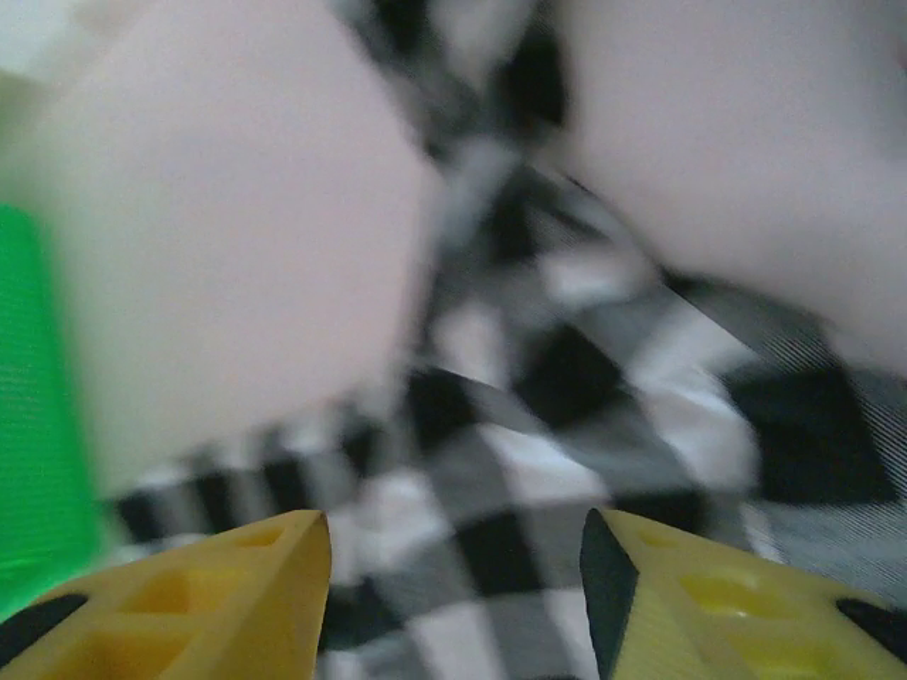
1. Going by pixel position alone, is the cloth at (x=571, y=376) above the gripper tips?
yes
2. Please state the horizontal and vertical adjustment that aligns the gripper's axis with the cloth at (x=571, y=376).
right by 4.3 cm / down by 3.3 cm
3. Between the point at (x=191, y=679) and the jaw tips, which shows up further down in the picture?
the point at (x=191, y=679)
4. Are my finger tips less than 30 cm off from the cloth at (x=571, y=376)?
yes
